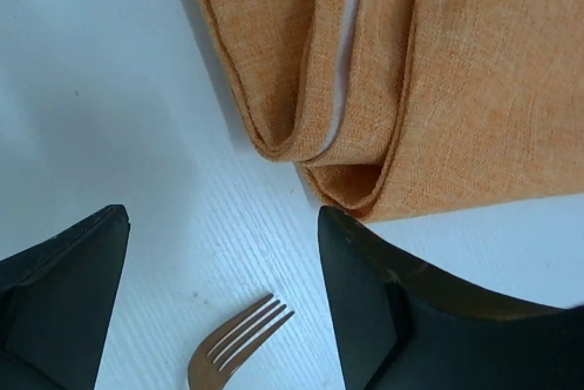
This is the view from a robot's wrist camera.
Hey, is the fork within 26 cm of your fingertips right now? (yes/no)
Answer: Yes.
